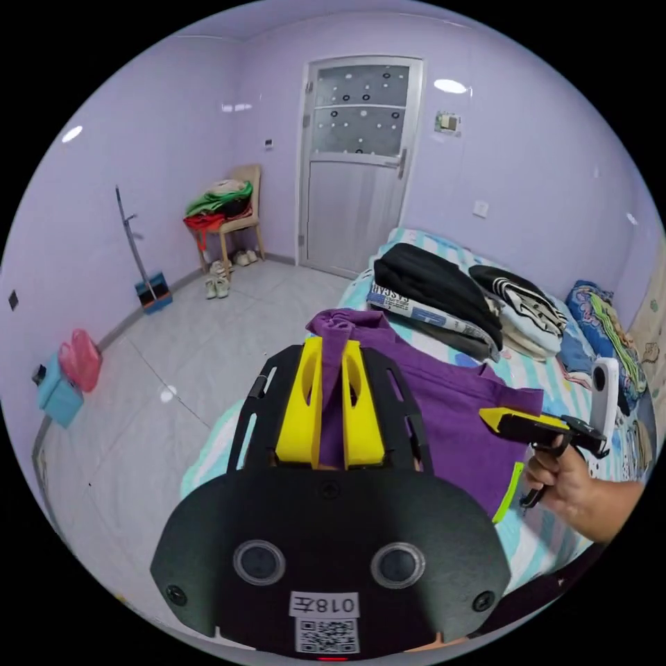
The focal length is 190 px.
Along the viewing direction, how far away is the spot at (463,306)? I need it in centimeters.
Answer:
32.5 cm
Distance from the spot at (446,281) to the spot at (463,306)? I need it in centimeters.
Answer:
6.6 cm
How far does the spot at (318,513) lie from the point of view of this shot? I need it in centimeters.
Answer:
4.0 cm
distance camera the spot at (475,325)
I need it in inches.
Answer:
12.6 in
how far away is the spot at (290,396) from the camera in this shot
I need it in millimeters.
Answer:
83 mm
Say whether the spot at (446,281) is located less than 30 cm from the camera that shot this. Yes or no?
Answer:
No
